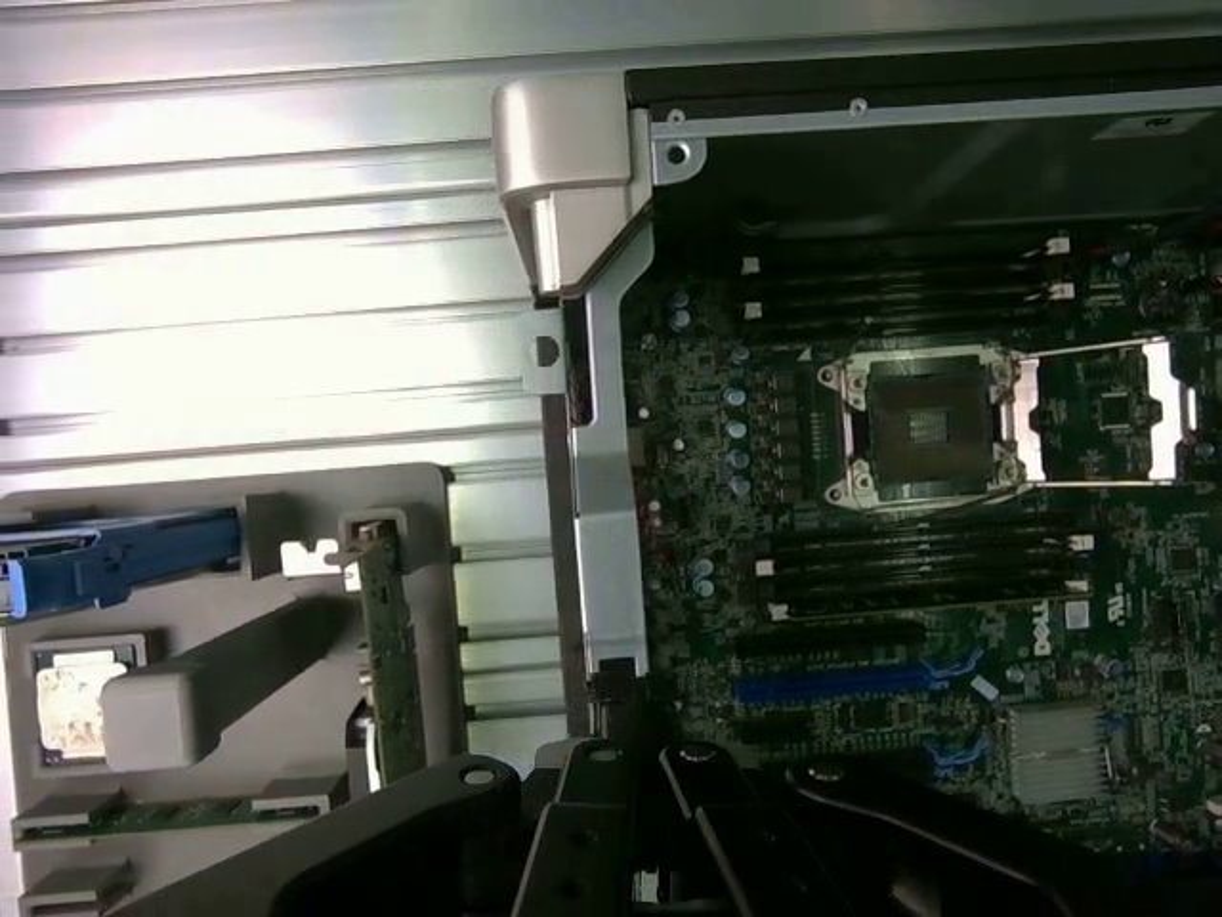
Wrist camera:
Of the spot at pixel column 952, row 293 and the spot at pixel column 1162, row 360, the spot at pixel column 952, row 293 is lower.
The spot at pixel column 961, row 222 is 2.6 centimeters above the table.
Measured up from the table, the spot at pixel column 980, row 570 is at 1.9 centimeters.
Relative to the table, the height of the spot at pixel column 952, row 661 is 1.8 centimeters.
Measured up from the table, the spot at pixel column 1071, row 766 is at 1.9 centimeters.
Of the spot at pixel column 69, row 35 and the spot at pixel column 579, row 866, the spot at pixel column 579, row 866 is higher.
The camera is 37.1 centimeters above the table.
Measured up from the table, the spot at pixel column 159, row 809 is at 1.9 centimeters.
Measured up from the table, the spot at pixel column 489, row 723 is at 0.0 centimeters.
